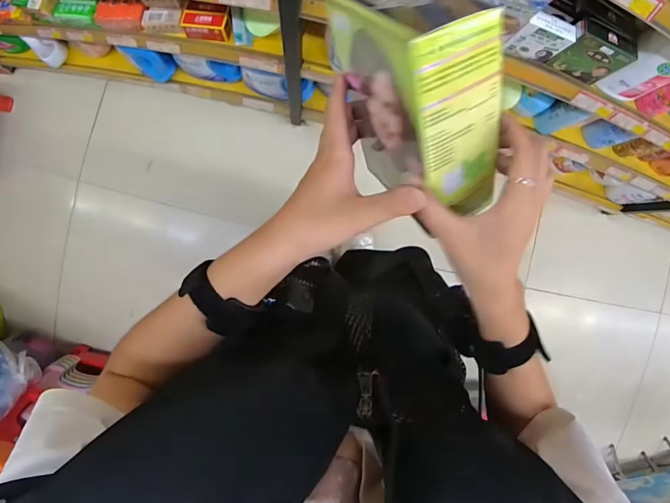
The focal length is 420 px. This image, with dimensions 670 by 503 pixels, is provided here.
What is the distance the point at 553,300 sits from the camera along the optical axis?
1365 millimetres

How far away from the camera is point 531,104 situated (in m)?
0.728

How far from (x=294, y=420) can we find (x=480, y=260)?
6.93 inches

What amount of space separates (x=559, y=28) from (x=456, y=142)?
36.2cm

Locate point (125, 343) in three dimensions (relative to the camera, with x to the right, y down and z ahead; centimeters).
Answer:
(-16.9, 7.9, 30.5)

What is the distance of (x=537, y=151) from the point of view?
0.246 m

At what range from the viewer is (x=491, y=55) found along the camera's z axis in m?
0.206

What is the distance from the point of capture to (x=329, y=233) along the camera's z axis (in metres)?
0.264

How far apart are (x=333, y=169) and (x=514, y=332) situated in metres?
0.179

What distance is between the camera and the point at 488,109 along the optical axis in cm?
23.8

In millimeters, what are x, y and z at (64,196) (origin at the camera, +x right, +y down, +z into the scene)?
(-922, -164, 1201)

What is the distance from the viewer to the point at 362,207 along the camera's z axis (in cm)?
25.5

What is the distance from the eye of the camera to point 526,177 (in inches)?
9.75

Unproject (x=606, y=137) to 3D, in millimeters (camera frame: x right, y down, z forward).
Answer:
(585, -227, 734)

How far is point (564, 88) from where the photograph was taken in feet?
1.849

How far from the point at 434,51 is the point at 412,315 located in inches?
12.24
